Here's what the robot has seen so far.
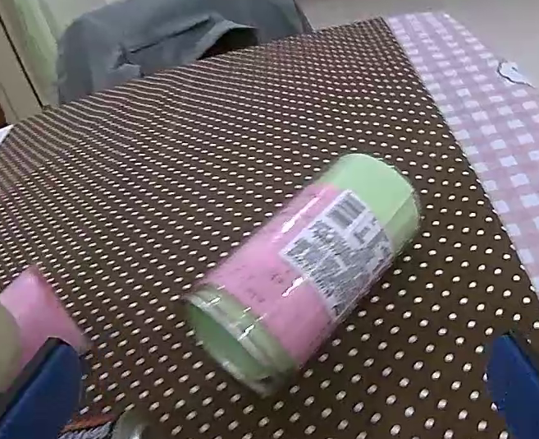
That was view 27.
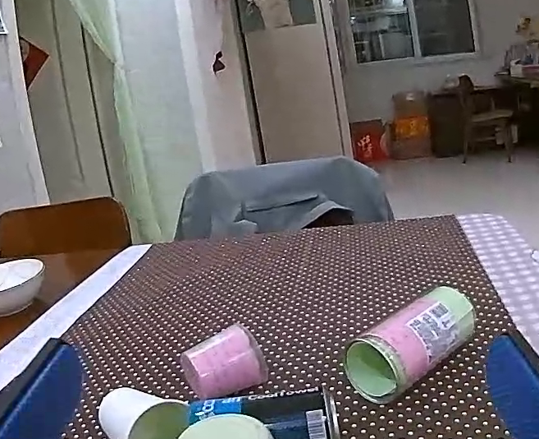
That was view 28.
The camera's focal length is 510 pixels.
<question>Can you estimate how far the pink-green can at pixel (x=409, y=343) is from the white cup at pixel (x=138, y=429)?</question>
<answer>24.1 cm</answer>
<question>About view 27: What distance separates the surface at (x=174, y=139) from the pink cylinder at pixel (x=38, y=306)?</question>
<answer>28.1 cm</answer>
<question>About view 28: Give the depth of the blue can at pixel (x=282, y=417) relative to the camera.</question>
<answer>35.7 cm</answer>
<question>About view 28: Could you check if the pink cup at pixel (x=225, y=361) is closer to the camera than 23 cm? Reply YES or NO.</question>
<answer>NO</answer>
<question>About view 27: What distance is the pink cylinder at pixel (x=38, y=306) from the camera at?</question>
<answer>27.9 cm</answer>
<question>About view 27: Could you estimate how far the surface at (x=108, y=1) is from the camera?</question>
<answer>212.6 cm</answer>
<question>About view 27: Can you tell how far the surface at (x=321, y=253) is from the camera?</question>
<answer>24.3 cm</answer>
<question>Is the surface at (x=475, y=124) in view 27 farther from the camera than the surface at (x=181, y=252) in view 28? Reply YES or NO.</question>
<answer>NO</answer>
